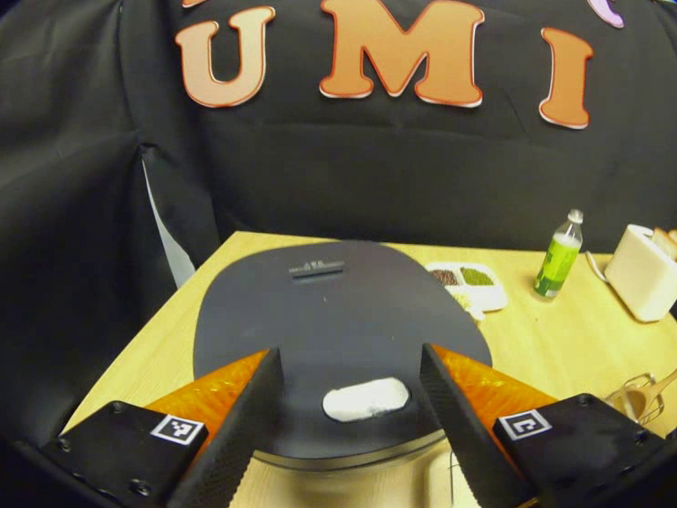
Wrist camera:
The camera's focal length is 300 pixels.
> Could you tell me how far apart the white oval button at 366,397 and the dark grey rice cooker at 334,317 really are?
Approx. 83 millimeters.
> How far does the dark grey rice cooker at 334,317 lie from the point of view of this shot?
Approx. 226 millimeters.
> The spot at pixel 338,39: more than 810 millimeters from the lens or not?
No.
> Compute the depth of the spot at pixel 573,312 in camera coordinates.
Approx. 431 millimeters.
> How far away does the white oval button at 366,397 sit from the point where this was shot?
Approx. 158 millimeters.
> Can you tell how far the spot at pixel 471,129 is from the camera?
Approx. 553 millimeters.
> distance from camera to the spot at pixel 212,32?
Approx. 499 millimeters.
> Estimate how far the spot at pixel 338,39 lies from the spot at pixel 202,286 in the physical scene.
Approx. 694 millimeters.
